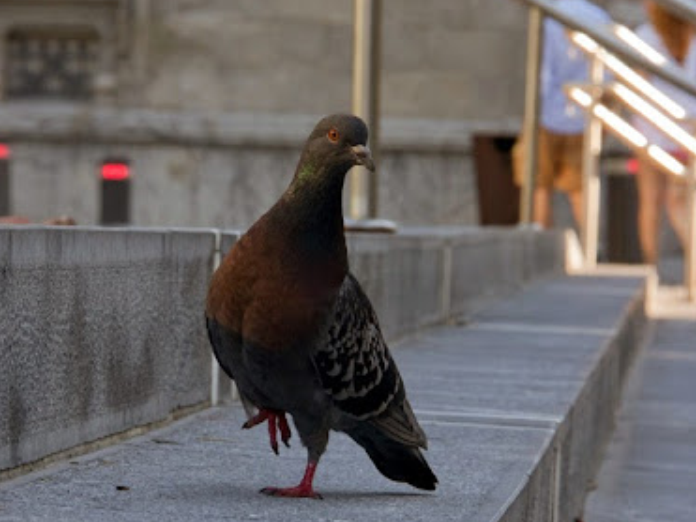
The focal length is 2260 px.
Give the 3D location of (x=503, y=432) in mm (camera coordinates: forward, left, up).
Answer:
(5044, -348, -383)

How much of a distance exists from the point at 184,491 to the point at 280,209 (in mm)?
545

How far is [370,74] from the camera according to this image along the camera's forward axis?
940 cm

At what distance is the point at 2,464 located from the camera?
156 inches

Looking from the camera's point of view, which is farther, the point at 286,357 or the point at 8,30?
the point at 8,30

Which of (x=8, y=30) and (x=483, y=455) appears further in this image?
(x=8, y=30)

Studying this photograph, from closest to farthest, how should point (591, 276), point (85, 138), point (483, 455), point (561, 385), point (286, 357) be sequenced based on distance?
point (286, 357) < point (483, 455) < point (561, 385) < point (591, 276) < point (85, 138)

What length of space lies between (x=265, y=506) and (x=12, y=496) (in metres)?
0.43

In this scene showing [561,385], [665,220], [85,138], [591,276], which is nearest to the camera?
[561,385]

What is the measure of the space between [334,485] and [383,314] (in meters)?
3.28

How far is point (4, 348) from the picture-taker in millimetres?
3943

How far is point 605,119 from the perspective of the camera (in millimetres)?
14787

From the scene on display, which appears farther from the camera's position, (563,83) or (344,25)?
(344,25)

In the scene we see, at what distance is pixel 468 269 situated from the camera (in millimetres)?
10193

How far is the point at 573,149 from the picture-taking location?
54.7 ft

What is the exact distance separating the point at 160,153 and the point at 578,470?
15122 millimetres

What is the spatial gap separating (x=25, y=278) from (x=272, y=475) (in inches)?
24.5

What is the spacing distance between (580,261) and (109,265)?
1256cm

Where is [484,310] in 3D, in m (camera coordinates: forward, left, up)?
(10.35, -0.63, -0.23)

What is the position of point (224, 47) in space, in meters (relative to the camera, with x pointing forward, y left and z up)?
(21.38, 1.17, 2.02)

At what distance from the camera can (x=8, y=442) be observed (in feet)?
13.1

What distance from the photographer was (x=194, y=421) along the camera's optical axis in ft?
17.0

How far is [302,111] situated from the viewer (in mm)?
21397
